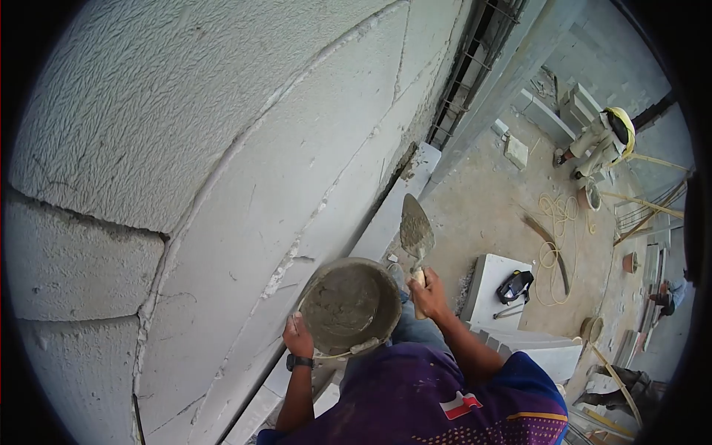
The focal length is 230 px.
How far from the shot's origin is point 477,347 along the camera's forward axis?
372 millimetres

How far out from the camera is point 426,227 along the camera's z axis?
0.548m

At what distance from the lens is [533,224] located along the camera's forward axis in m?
1.373

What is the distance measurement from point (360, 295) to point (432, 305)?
11.35 inches

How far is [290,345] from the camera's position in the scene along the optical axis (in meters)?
0.486

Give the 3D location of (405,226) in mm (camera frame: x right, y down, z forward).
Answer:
(126, 0, 576)

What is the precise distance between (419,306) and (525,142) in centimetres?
190.4

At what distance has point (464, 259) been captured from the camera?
135.7cm

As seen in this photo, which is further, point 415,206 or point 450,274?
point 450,274

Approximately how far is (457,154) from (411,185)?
0.270 metres

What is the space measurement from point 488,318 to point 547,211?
1065 mm

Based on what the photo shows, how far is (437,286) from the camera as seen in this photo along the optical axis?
1.581ft

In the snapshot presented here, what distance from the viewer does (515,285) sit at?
1.088 m

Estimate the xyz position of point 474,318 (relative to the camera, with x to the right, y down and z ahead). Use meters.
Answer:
(0.679, 0.527, 1.105)

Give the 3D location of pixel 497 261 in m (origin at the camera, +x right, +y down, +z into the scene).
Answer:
(0.835, 0.201, 1.148)

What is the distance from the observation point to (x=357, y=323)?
65.7 cm

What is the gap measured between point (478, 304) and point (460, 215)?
59.6cm

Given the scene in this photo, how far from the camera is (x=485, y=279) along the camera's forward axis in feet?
3.740

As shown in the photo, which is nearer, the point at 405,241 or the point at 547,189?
the point at 405,241

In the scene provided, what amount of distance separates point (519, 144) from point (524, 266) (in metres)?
0.980

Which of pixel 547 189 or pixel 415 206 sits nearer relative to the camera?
pixel 415 206
